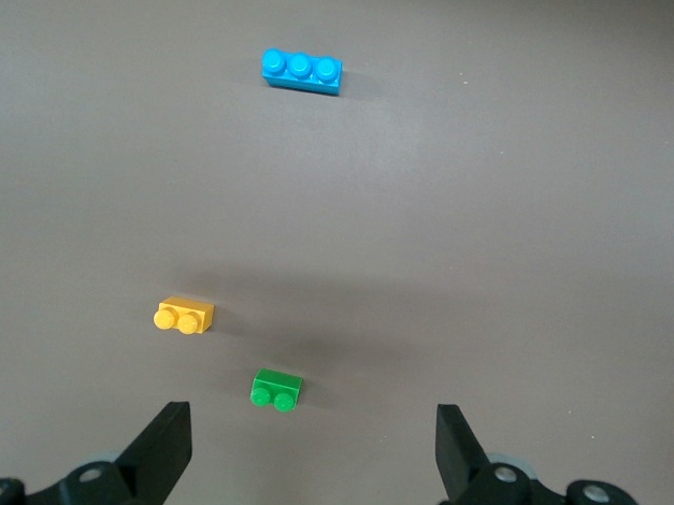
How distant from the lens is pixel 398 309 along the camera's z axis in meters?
0.582

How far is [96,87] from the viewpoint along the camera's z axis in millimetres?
553

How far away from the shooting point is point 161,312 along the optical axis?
541 millimetres

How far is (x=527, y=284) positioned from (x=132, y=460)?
557 millimetres

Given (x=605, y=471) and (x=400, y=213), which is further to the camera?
(x=605, y=471)

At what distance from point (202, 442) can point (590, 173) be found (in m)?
0.668

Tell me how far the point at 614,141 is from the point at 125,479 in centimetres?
63.8

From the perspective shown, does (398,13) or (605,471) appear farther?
(605,471)

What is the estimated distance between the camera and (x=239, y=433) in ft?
2.017

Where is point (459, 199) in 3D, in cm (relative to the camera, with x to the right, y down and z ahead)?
(16.5, -7.1, 55.8)

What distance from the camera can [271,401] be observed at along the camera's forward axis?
1.821ft

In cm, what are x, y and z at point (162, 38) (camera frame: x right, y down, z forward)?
(-22.6, -27.8, 54.1)

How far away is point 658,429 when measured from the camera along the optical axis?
0.592 m

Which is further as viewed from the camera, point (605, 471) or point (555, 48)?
point (605, 471)

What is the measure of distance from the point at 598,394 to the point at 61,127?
83.5 centimetres

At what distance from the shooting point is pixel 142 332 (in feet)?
1.963

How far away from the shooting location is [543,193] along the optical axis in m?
0.553

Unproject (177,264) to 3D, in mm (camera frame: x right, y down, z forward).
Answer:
(-222, 17, 583)

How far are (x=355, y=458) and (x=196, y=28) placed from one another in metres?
0.636

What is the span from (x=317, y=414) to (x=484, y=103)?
48.8 centimetres

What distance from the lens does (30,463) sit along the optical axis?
0.632m
